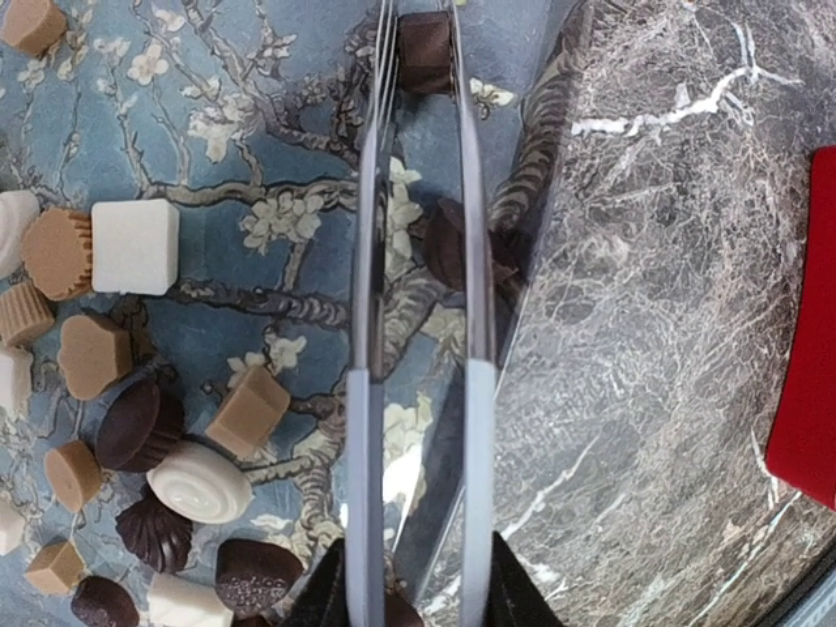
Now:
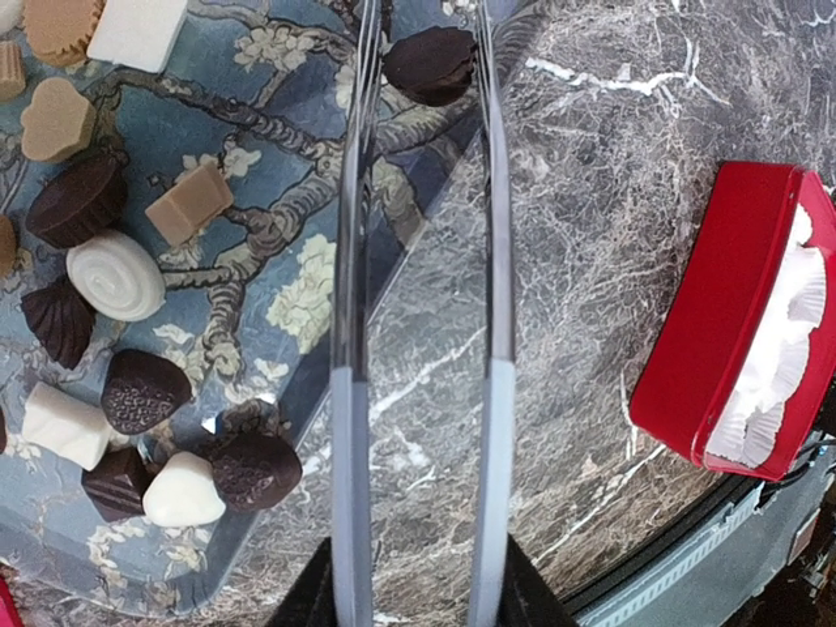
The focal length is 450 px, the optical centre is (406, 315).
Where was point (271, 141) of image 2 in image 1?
[312, 323]
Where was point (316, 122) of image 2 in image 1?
hidden
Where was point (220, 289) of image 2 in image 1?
[305, 476]
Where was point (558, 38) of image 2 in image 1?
[597, 85]
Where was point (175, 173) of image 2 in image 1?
[226, 377]
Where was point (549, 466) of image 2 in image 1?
[687, 545]
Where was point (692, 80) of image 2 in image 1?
[755, 71]
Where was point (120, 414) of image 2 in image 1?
[237, 602]
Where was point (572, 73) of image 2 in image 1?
[626, 122]
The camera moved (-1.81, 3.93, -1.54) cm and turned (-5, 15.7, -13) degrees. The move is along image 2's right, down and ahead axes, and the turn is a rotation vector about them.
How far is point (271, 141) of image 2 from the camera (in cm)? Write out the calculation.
Match in image 1: (312, 323)
Lens distortion: too large to triangulate
Estimated depth ≈ 14.1 cm
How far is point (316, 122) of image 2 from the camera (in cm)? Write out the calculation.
Match in image 1: hidden, so can't triangulate
Estimated depth ≈ 14.4 cm
